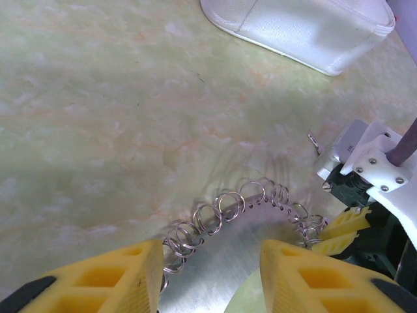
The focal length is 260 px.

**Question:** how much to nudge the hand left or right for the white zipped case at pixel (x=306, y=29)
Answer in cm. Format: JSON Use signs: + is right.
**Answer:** {"right_cm": 11.5}

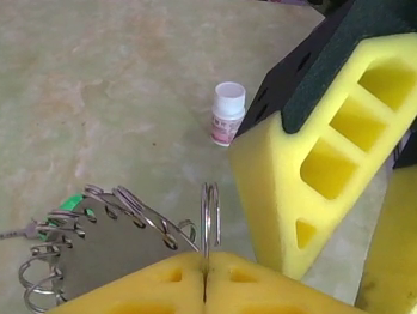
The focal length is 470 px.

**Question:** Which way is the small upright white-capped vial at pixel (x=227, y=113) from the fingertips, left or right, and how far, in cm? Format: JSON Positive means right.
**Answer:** {"right_cm": 1.7}

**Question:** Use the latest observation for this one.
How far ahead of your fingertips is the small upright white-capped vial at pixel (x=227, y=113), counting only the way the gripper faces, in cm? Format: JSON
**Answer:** {"value_cm": 26.8}

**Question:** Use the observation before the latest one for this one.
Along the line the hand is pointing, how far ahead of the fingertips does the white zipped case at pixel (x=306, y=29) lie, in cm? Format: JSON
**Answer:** {"value_cm": 28.5}

